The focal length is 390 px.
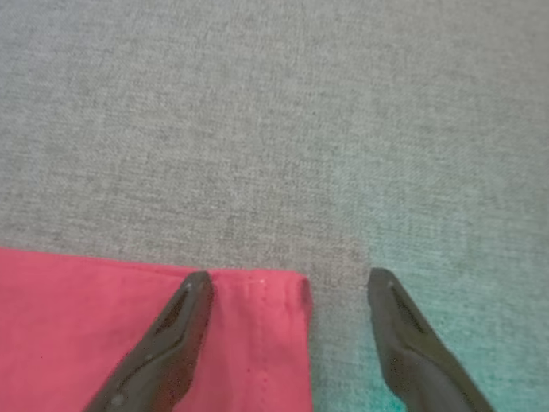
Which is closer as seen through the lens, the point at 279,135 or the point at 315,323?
the point at 315,323

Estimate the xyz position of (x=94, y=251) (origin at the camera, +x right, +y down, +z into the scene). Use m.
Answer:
(-0.048, 0.012, 0.105)

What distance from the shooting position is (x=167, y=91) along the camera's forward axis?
131mm

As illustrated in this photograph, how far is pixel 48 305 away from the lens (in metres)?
0.098

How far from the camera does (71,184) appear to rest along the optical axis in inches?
4.47

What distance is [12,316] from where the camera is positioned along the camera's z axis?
0.096 metres

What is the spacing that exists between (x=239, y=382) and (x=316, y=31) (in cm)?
12.2

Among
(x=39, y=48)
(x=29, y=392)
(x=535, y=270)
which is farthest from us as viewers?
(x=39, y=48)

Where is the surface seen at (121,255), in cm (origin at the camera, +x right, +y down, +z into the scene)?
(-4.1, 1.3, 10.5)

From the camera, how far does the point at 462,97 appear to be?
0.137m

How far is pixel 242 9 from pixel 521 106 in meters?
0.105

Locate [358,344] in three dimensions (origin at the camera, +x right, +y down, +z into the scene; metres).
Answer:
(0.022, 0.036, 0.098)

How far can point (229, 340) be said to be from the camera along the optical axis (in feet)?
0.314

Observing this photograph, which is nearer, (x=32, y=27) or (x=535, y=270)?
(x=535, y=270)

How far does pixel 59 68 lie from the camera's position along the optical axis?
0.133 metres

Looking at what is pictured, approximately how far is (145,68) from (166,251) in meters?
0.065

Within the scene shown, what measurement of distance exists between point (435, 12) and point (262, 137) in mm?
92

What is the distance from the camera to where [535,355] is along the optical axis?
99mm

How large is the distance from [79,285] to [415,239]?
93 mm

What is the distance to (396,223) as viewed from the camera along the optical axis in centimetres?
11.3

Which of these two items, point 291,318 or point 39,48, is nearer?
point 291,318

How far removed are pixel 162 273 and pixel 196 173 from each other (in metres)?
0.031

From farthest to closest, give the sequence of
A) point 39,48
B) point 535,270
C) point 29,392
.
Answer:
point 39,48, point 535,270, point 29,392
